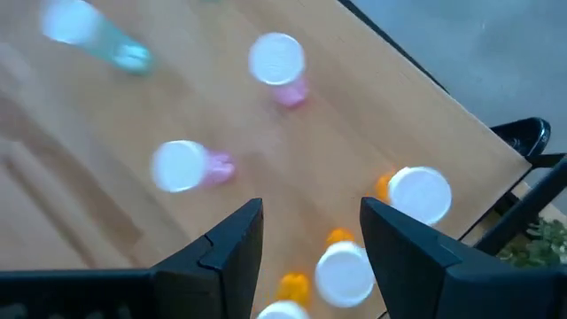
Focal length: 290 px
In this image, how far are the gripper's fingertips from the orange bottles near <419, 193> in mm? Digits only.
52
